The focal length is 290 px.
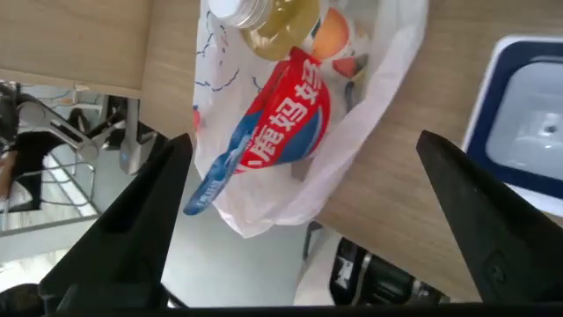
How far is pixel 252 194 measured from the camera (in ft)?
0.997

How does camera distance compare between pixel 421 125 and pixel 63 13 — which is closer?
pixel 421 125

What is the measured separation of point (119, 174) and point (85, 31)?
6.248ft

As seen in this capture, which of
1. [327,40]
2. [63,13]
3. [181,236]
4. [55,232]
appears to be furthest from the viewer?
[55,232]

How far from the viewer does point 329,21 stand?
0.218m

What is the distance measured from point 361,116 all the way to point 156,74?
46.6cm

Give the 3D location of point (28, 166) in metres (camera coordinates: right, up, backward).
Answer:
(-1.907, -0.062, -2.125)

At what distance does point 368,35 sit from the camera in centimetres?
26.6

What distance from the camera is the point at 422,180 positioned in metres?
0.264

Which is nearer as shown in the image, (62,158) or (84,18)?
(84,18)

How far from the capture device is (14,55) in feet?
1.483

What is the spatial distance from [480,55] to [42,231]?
114.06 inches

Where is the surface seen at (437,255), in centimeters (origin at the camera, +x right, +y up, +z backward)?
(14.1, -8.8, -25.8)

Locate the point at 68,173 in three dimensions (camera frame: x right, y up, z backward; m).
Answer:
(-2.015, -0.136, -2.666)

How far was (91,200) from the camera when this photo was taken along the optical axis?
247.2 centimetres

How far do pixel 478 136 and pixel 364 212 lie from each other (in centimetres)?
13.1

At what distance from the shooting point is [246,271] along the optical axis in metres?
1.424

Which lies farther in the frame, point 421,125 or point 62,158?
point 62,158

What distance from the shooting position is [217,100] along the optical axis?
28.2 cm

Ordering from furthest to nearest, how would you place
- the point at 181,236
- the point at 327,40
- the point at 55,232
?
the point at 55,232 > the point at 181,236 > the point at 327,40

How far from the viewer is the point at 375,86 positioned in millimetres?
201

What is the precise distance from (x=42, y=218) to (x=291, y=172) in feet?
9.894
